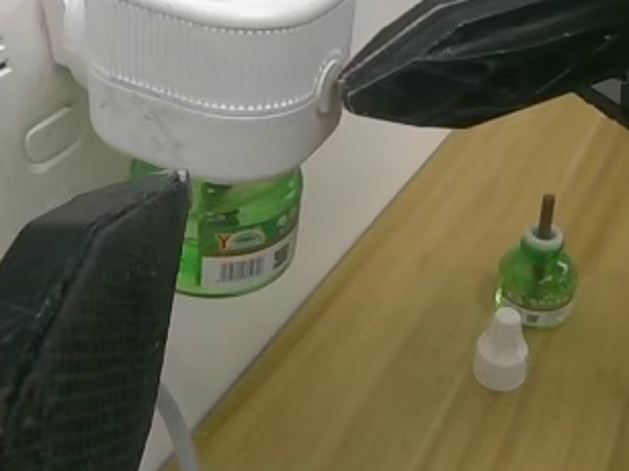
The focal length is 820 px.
In a selfie-style mirrored version of this photo, is the wick on the right side? -> No.
If the image were displayed upside down on a monitor, which of the wick or the loose white cap at column 498, row 351 would a viewer see further down the screen? -> The wick.
Is the horizontal gap from the loose white cap at column 498, row 351 to the right edge bigger than half the image width? -> No.
Is the wick most distant from the left or right edge of the photo? -> Left.
